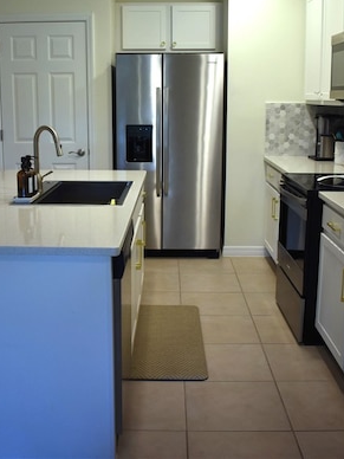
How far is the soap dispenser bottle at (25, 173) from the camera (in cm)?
265.8
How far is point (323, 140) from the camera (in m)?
4.570
